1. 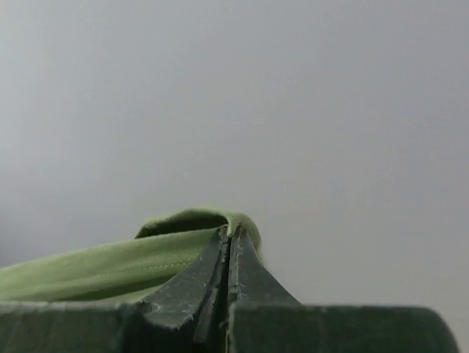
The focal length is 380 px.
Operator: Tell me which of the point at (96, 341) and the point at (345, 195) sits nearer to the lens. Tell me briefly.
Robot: Closer: the point at (96, 341)
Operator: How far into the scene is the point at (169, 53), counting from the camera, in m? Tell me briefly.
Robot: Estimated at 0.486 m.
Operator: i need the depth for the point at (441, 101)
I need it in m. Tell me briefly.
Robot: About 0.397 m from the camera.
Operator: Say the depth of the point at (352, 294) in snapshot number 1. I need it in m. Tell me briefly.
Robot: 0.528 m or so.
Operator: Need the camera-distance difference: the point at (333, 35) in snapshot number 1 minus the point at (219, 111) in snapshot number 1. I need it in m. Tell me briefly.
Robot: Roughly -0.083 m.
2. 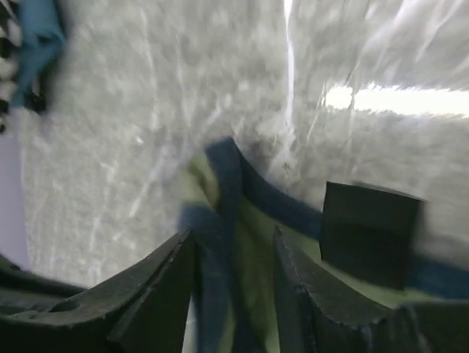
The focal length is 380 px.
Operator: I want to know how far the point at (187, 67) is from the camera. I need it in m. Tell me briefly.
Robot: Estimated at 0.247 m.
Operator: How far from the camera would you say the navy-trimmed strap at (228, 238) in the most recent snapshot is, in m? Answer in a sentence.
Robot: It's roughly 0.205 m from the lens.
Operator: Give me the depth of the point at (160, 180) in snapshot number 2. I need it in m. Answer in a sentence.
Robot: The depth is 0.284 m.
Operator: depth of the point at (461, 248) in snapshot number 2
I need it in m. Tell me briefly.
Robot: 0.138 m or so.
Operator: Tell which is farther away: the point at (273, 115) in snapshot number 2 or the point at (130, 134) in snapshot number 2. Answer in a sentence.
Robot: The point at (130, 134) in snapshot number 2 lies farther out.
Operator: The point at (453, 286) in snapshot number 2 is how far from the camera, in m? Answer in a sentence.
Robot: The camera is 0.139 m from the point at (453, 286) in snapshot number 2.
